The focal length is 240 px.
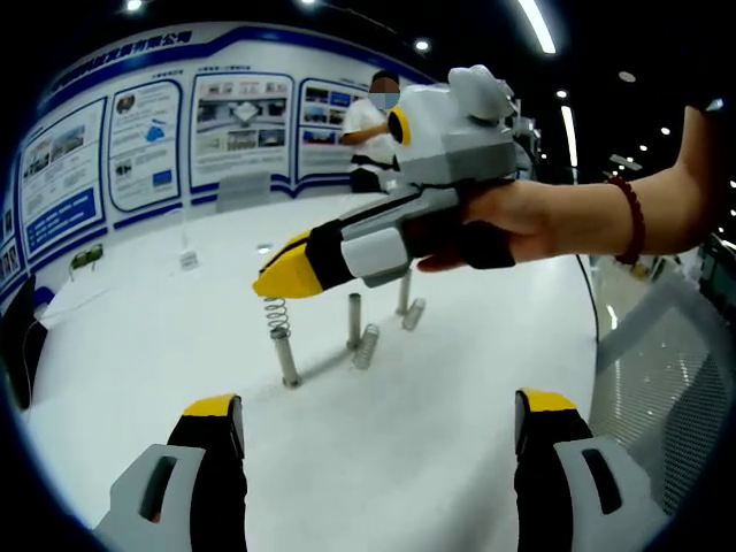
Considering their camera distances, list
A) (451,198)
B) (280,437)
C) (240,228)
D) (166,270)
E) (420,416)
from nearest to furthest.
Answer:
(451,198) → (280,437) → (420,416) → (166,270) → (240,228)

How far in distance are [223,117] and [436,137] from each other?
87.82 inches

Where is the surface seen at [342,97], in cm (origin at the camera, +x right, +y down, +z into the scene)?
(-34.2, -196.2, 203.2)

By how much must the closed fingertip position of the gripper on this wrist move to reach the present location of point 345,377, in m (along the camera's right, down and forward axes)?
(-0.029, 0.026, 0.087)

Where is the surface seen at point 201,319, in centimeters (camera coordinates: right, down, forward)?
(-22.1, 4.8, 25.3)

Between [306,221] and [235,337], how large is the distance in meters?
0.529

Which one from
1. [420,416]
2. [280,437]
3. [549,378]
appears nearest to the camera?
[280,437]

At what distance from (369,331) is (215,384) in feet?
0.533

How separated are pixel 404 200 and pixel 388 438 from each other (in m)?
0.171

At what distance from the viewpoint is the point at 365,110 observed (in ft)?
4.500

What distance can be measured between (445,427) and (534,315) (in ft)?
0.772

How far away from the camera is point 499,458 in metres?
0.127

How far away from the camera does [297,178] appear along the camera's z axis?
7.116 ft

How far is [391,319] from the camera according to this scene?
0.936 feet

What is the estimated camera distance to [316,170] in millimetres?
2272

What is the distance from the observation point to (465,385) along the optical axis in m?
0.196

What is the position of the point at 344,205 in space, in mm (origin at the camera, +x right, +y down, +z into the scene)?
(-122, -313, 959)

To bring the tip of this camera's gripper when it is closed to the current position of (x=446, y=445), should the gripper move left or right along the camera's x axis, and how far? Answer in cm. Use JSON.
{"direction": "right", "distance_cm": 4.9}

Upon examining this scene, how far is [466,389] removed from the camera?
0.629ft

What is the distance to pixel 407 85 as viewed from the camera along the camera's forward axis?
8.210 ft

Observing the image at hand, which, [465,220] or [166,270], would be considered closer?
[465,220]

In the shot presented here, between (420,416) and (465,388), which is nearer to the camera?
(420,416)

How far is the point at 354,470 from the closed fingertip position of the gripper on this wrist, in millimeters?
69

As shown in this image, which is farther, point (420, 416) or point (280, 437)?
point (420, 416)

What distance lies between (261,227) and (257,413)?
0.600 m

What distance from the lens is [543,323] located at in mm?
279

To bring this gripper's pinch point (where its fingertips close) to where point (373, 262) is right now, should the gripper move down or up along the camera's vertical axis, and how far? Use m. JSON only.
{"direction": "up", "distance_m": 0.068}
